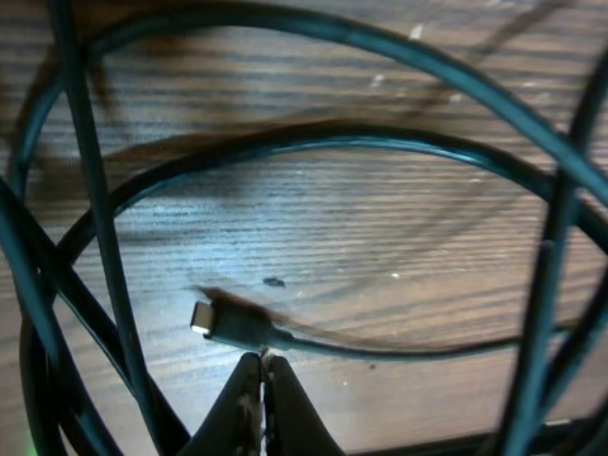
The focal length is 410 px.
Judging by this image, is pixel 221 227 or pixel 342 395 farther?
pixel 342 395

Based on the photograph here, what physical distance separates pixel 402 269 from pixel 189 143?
84 millimetres

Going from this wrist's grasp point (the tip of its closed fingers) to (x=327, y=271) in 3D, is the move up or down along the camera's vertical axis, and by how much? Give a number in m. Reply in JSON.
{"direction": "up", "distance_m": 0.020}

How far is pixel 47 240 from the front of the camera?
87 millimetres

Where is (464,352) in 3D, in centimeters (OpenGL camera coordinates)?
(7.5, -5.9, -19.9)

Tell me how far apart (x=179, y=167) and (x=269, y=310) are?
0.227 feet

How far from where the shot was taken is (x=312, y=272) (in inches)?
5.17

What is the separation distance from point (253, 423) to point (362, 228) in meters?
0.066

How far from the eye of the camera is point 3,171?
82 millimetres

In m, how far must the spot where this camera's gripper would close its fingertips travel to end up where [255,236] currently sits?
0.037

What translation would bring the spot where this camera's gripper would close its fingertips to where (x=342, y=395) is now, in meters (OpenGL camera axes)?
(0.029, -0.052, -0.117)

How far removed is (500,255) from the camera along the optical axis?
147 mm

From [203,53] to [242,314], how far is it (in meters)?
0.085

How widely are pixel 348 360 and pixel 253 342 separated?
6.2 cm

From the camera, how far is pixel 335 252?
12.7cm

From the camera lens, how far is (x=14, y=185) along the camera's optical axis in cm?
8.3

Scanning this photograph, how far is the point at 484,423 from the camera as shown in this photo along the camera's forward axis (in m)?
0.300

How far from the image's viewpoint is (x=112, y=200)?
9.1 cm

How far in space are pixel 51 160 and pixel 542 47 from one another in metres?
0.107

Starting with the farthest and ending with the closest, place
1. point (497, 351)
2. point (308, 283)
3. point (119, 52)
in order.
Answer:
point (497, 351)
point (308, 283)
point (119, 52)

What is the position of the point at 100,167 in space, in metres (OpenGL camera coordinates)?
(-0.041, 0.012, -0.079)

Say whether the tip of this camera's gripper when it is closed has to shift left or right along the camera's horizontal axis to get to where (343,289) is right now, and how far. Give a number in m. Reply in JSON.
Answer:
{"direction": "right", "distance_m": 0.023}

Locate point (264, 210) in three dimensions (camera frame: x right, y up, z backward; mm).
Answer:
(-11, 4, -108)

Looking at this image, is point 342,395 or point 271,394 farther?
point 342,395

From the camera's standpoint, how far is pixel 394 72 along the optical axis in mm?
87

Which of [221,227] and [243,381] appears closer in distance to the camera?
[243,381]

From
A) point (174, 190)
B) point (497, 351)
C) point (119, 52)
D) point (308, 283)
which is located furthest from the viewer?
point (497, 351)
